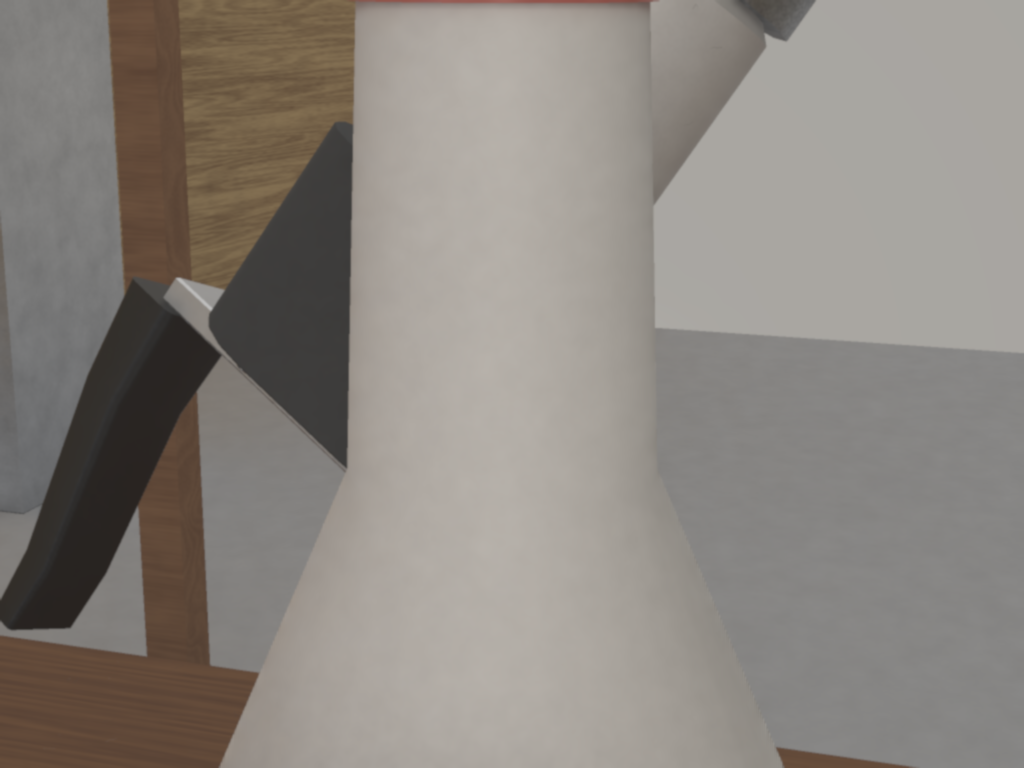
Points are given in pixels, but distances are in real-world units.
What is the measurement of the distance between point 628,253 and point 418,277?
0.79 inches

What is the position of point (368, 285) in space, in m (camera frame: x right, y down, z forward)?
(-0.014, -0.009, 0.152)

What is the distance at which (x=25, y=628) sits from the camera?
349 millimetres

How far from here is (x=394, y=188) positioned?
0.481 ft

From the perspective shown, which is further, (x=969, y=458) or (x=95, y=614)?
(x=969, y=458)

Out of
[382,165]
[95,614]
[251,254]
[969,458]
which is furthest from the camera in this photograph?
[969,458]

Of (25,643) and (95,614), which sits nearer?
(25,643)

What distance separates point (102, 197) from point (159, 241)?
67.44 inches

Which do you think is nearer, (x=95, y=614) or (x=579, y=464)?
(x=579, y=464)

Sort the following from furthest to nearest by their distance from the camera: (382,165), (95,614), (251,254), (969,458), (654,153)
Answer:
(969,458) > (95,614) > (251,254) > (654,153) > (382,165)

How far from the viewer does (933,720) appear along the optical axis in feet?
7.134

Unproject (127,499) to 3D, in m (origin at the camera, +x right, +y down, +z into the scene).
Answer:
(-0.085, 0.026, 0.353)

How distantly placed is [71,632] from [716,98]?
2.319 meters

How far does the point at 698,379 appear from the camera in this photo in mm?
4006

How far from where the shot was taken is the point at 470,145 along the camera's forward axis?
5.61 inches

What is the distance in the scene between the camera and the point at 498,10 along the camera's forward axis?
14.0 centimetres

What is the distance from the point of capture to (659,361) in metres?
4.191

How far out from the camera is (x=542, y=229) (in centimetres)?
14.4

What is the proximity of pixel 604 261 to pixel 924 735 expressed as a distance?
2112 mm

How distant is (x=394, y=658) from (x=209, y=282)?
172.85 inches

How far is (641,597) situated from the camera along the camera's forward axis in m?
0.153

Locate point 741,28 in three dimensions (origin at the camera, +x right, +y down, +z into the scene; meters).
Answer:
(0.041, -0.064, 0.287)

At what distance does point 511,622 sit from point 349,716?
0.72 inches
